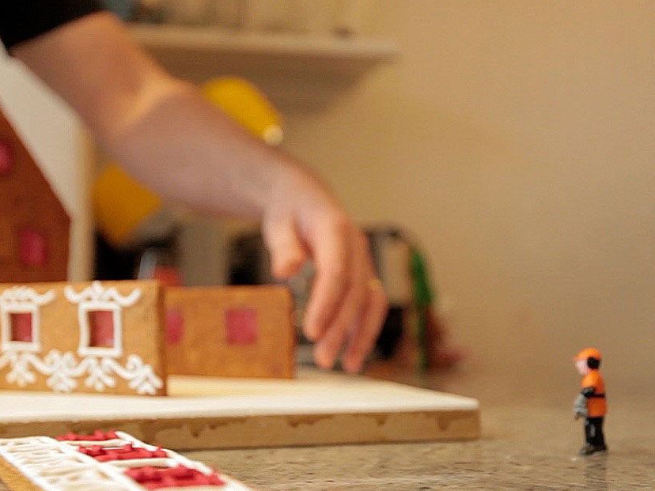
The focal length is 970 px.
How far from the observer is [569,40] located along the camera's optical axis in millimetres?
2449

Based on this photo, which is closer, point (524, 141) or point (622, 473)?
point (622, 473)

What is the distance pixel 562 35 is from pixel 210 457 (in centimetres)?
205

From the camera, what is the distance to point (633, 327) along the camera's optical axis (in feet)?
8.13

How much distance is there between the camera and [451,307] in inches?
89.9

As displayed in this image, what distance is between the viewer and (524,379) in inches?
57.5

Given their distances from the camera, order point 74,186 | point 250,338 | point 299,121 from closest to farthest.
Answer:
point 250,338
point 74,186
point 299,121

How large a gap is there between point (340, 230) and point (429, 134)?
1316 mm

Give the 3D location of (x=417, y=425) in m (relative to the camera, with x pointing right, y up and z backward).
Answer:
(0.06, -0.13, -0.70)

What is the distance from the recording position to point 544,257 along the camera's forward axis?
2.41m

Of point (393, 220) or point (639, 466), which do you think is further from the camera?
point (393, 220)

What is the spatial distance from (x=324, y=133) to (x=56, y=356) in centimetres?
153

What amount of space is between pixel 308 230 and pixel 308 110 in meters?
1.19

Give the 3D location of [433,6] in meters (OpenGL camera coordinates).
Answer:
(0.25, 0.57, -2.33)

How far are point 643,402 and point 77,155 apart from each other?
41.0 inches

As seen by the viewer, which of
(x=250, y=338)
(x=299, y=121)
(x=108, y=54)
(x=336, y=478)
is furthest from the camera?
(x=299, y=121)

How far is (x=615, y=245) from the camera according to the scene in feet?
8.12

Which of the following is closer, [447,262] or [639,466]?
[639,466]

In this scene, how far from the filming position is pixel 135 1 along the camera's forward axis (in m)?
1.87

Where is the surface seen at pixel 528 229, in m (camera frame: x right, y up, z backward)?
(0.49, 0.04, -2.40)

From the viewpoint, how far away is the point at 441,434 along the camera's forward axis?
70cm

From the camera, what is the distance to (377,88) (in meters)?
2.29

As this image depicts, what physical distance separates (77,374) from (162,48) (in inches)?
50.0
